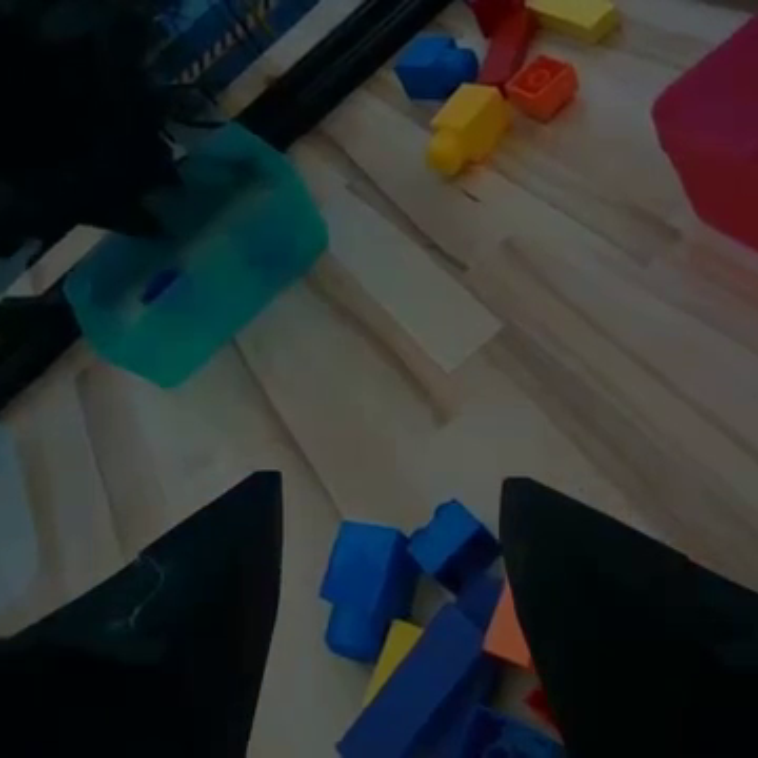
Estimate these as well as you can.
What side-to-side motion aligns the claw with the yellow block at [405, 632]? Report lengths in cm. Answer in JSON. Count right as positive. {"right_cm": 2.1}
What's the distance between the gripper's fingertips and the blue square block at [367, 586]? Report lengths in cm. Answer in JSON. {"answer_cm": 20.8}
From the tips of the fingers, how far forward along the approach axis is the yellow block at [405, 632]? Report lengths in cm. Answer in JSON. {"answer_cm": 14.6}
